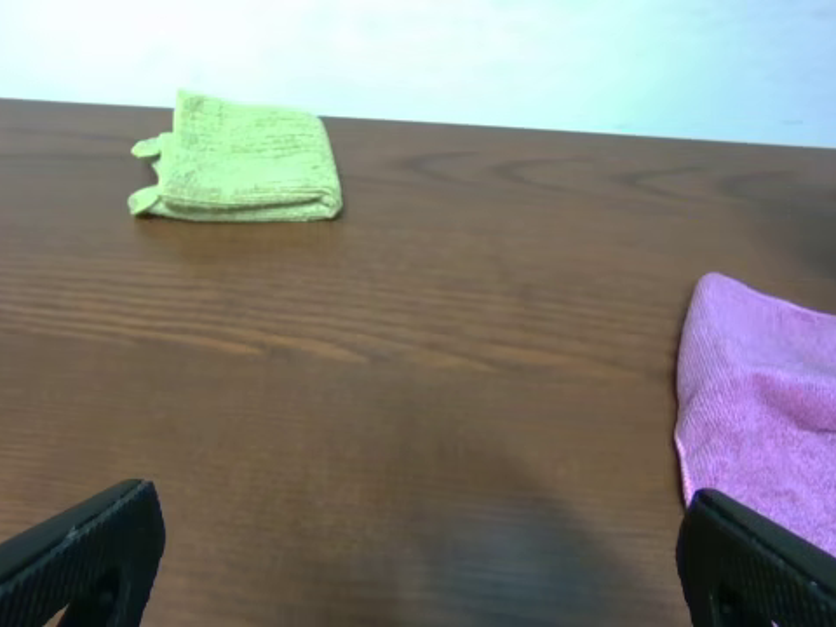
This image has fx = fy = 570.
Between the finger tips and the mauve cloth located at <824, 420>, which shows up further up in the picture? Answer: The mauve cloth located at <824, 420>
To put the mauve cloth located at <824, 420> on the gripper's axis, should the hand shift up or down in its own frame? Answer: Down
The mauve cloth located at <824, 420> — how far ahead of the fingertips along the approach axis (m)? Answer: Around 0.178m
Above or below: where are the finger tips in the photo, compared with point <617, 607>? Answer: Above
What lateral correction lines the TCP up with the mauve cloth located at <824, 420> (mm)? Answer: Right by 222mm
